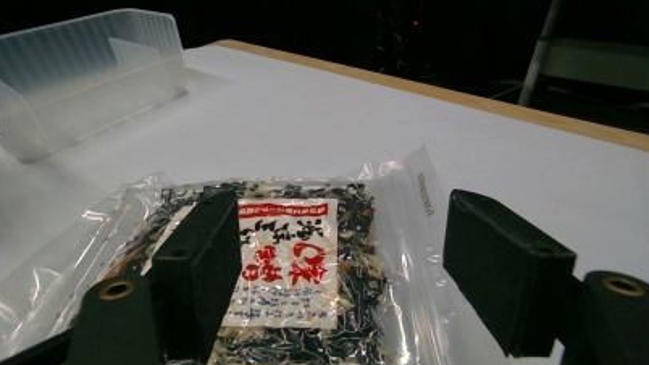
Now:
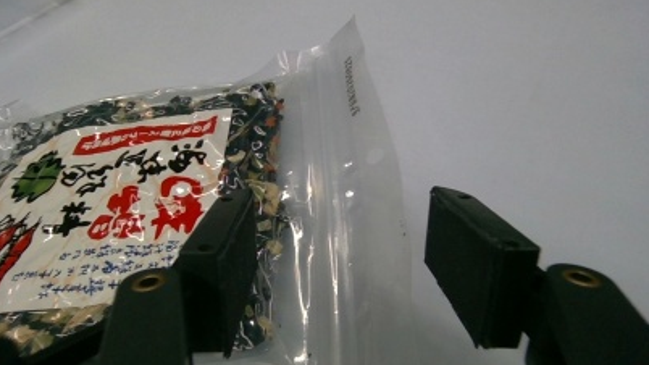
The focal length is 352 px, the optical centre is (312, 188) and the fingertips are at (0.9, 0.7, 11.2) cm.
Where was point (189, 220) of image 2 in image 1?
[317, 275]
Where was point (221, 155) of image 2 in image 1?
[335, 232]
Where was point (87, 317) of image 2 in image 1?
[250, 334]
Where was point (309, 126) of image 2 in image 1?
[396, 219]
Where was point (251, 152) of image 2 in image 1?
[356, 232]
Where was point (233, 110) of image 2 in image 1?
[338, 200]
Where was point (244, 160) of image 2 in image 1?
[353, 237]
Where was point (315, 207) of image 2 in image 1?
[407, 276]
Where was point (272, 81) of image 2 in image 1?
[362, 183]
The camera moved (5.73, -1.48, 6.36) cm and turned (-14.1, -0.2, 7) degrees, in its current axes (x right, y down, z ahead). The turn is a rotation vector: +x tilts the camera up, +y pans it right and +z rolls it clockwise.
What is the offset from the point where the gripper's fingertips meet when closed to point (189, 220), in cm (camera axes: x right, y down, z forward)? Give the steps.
In image 1: (317, 275)
Lens distortion: small
Without the rotation = (317, 275) rotated by (14.1, 0.2, -7) degrees = (323, 186)
Disparity in x = 323 − 189 = 134 px
Pixels from centre = 323 − 312 = 11 px
Depth = (focal length × move right − pixels from centre × move ahead) / disparity = (352 × 5.73 − 11 × 6.36) / 134 = (2016.96 − 69.96) / 134 = 1947 / 134 = 14.5 cm
Right of the camera = (x − centre x) × depth / focal length = (189 − 312) × 14.5 / 352 = -5.1 cm
Down from the camera = (y − centre y) × depth / focal length = (220 − 188) × 14.5 / 352 = 1.3 cm
Offset = (right, down, depth) − fingertips = (-5.1, 1.3, 14.5) − (0.9, 0.7, 11.2) = (-6.0, 0.6, 3.3) cm
Would the fingertips close on that exact spot? no
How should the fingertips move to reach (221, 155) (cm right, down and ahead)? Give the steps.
In image 1: (335, 232)
Lens distortion: small
Without the rotation = (335, 232) rotated by (14.1, 0.2, -7) degrees = (336, 142)
Disparity in x = 336 − 221 = 115 px
Pixels from centre = 336 − 312 = 24 px
Depth = (focal length × move right − pixels from centre × move ahead) / disparity = (352 × 5.73 − 24 × 6.36) / 115 = (2016.96 − 152.64) / 115 = 1864.32 / 115 = 16.2 cm
Right of the camera = (x − centre x) × depth / focal length = (221 − 312) × 16.2 / 352 = -4.2 cm
Down from the camera = (y − centre y) × depth / focal length = (155 − 188) × 16.2 / 352 = -1.5 cm
Offset = (right, down, depth) − fingertips = (-4.2, -1.5, 16.2) − (0.9, 0.7, 11.2) = (-5.1, -2.2, 5.0) cm
Would the fingertips close on that exact spot? no
